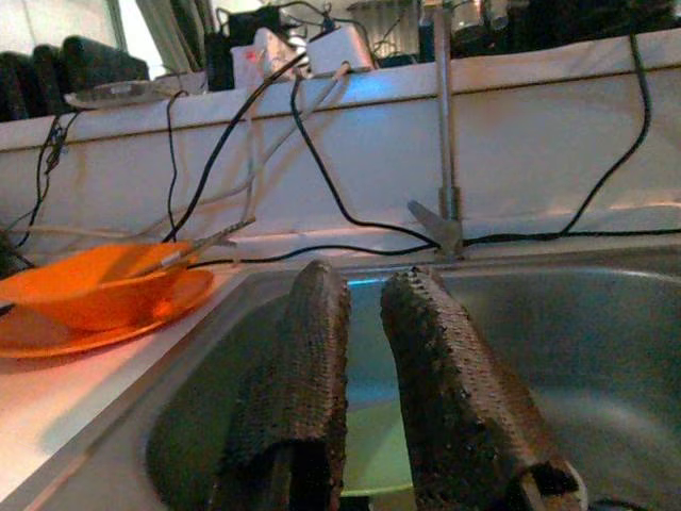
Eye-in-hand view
Which of the spot at pixel (676, 138) and the spot at pixel (497, 368) is at the front, depth-wise?
Answer: spot at pixel (497, 368)
From where this photo was taken, how far away is the spot at pixel (451, 470), in inches? Number only.
Answer: 2.4
Which is closer to where the photo was taken from, the spot at pixel (152, 342) or the spot at pixel (19, 128)?
Answer: spot at pixel (152, 342)
Of the spot at pixel (68, 396) and the spot at pixel (289, 411), which lies nearer to the camera?
Answer: spot at pixel (289, 411)
Using depth, how far is the spot at pixel (451, 470) from the spot at pixel (497, 368), in inches? Number only.
Answer: 0.6
Say how far the spot at pixel (68, 396) is from the spot at pixel (19, 128). In inches, please. Number only.
Answer: 18.5
